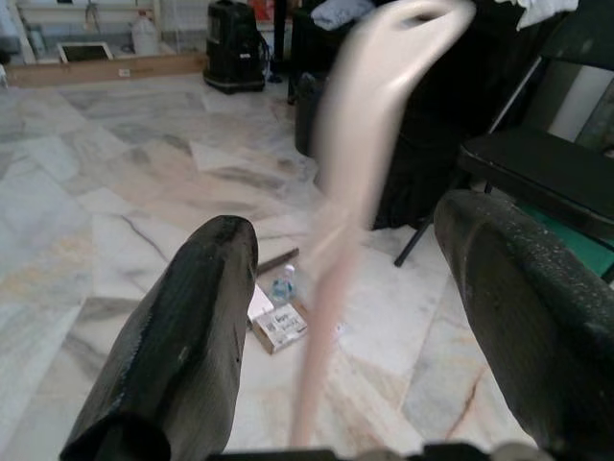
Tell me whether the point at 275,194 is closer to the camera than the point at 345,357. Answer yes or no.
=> No
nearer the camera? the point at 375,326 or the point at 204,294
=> point at 204,294
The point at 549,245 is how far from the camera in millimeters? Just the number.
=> 68
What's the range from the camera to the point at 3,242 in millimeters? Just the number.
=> 1018
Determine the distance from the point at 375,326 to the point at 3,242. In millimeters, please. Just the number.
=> 983
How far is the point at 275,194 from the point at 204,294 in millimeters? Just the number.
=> 1258
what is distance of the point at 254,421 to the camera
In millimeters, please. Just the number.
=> 731
